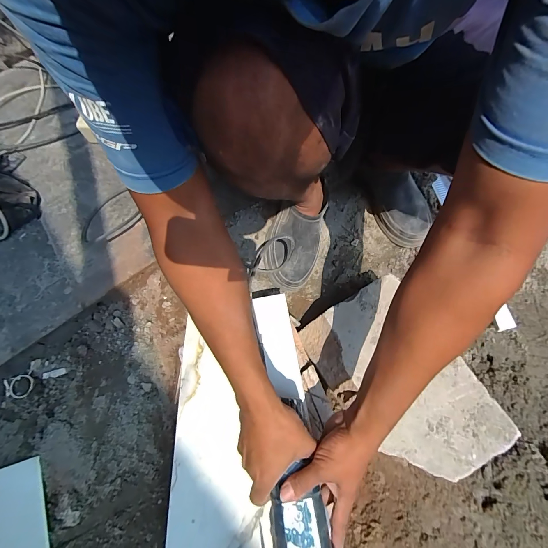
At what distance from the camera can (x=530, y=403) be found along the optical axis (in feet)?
1.69

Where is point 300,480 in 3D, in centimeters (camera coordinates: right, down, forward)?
(3.1, 23.4, 33.7)

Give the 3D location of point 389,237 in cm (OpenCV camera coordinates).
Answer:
(24.3, -7.7, 62.7)

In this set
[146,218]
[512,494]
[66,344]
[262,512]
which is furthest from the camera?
[66,344]

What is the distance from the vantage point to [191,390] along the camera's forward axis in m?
0.46

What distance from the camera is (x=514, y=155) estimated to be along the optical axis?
19.3cm

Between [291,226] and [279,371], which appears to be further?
[291,226]

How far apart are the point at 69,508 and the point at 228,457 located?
280mm

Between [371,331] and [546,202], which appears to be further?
[371,331]

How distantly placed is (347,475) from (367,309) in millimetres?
248

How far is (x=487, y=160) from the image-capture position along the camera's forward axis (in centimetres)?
20.8

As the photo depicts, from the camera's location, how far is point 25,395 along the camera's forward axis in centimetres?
57.3

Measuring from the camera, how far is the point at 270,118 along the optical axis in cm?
21.4

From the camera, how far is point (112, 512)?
1.566 ft

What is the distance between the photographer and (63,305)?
1.889ft

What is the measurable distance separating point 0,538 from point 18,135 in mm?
861

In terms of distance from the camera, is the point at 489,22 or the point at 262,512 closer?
the point at 489,22

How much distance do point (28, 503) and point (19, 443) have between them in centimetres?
9.6

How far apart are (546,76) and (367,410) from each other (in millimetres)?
307

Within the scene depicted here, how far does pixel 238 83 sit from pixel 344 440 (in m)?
0.35

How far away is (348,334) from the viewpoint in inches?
19.12

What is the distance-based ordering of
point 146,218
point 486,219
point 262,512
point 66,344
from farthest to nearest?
point 66,344
point 262,512
point 146,218
point 486,219

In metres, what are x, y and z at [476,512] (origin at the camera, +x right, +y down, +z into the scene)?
(0.320, 0.377, 0.469)
